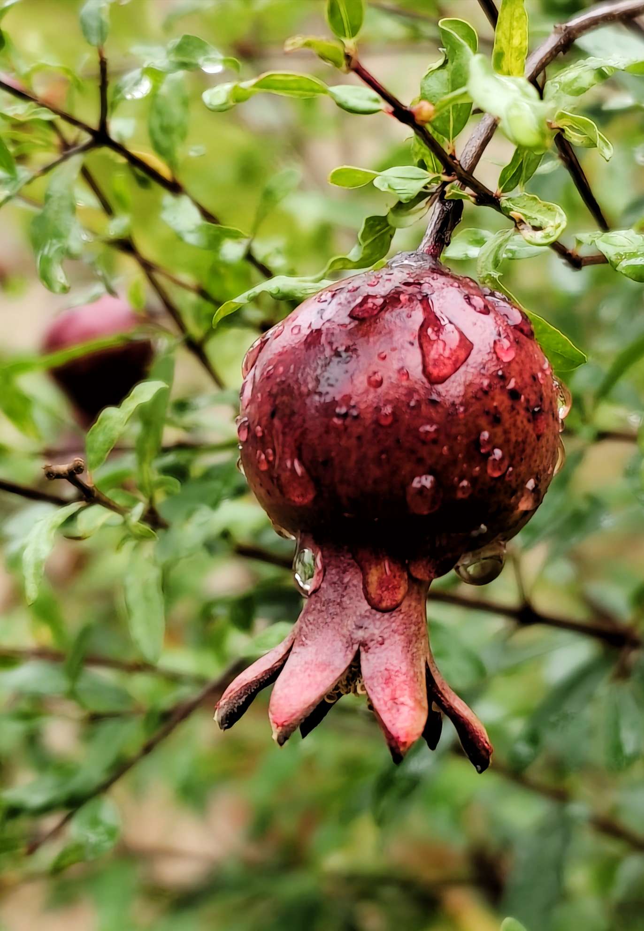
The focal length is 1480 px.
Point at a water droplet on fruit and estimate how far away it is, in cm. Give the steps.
Position in the image: (441, 346)
Opposite edges: (427, 298), (447, 379)
Apparent span = sqrt((447 - 427)^2 + (379 - 298)^2) = 83 px
Actual span: about 1.1 cm
Depth = focal length * actual span / apparent span = 1480 * 1.1 / 83 = 19.6 cm
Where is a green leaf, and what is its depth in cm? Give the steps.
Position in the image: (153, 421)
Opposite edges: (143, 493), (165, 354)
Apparent span = sqrt((165 - 143)^2 + (493 - 354)^2) = 141 px
Actual span: about 2.7 cm
Depth = focal length * actual span / apparent span = 1480 * 2.7 / 141 = 28.3 cm
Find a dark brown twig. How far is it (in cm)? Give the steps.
Position in the image: (145, 749)
Opposite edges: (28, 853), (242, 661)
Apparent span = sqrt((242 - 28)^2 + (853 - 661)^2) = 288 px
Actual span: about 6.1 cm
Depth = focal length * actual span / apparent span = 1480 * 6.1 / 288 = 31.3 cm
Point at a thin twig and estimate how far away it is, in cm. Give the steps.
Position in the image: (447, 161)
Opposite edges: (346, 60), (579, 267)
Apparent span = sqrt((579 - 346)^2 + (267 - 60)^2) = 312 px
Actual span: about 4.4 cm
Depth = focal length * actual span / apparent span = 1480 * 4.4 / 312 = 20.9 cm
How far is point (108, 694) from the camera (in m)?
0.347
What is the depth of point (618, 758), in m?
0.313
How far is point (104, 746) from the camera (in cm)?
33.3
